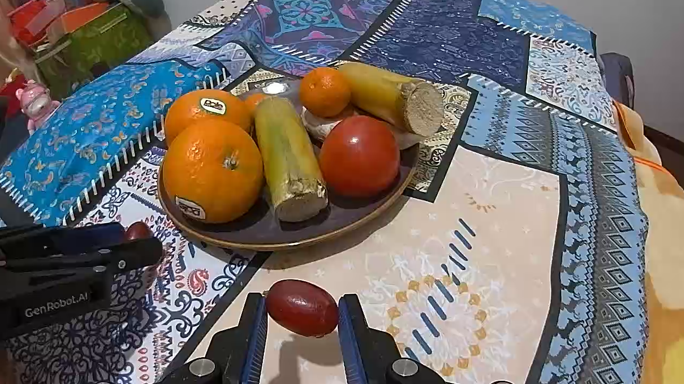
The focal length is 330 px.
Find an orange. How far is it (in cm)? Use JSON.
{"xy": [211, 172], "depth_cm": 17.6}
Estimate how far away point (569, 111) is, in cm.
25.7
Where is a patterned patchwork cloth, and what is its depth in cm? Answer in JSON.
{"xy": [507, 265], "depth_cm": 16.6}
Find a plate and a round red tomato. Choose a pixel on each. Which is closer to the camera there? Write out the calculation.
Plate: pixel (259, 230), depth ~ 19.8 cm
Round red tomato: pixel (361, 158), depth ~ 17.7 cm
Comparison: 17.7 < 19.8
Closer to the camera: round red tomato
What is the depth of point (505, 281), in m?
0.160
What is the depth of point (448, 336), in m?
0.149
